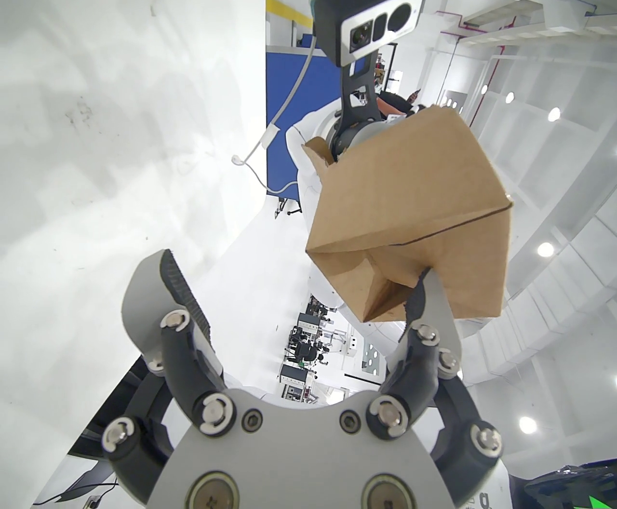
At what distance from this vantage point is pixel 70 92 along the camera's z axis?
0.164m

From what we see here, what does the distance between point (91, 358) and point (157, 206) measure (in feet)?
0.619

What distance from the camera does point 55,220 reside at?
179mm

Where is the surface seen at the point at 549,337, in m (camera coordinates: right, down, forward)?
(3.697, 1.140, 3.123)

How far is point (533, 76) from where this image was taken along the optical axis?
3865 mm

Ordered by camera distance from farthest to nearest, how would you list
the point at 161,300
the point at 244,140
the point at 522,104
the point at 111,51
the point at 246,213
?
the point at 522,104
the point at 246,213
the point at 244,140
the point at 111,51
the point at 161,300

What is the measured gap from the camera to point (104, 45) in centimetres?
17.7

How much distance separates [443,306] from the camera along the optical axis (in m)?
0.094

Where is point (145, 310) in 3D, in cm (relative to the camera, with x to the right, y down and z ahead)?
(-5.9, 1.9, 8.6)

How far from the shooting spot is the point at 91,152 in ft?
0.637

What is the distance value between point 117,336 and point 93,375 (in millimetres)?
47

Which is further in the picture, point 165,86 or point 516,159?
point 516,159

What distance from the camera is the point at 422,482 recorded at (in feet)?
0.159

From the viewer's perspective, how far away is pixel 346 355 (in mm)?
6123

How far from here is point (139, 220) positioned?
0.863ft

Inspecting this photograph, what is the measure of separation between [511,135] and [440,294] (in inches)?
257.92

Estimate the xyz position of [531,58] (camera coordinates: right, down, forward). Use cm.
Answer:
(453.5, -397.9, 388.9)

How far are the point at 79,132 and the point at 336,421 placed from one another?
275mm

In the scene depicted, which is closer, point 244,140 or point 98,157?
point 98,157

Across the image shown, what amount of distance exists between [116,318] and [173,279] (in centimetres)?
23.8

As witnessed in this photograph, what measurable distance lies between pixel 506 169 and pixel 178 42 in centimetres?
620.5

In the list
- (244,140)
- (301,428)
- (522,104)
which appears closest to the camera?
(301,428)
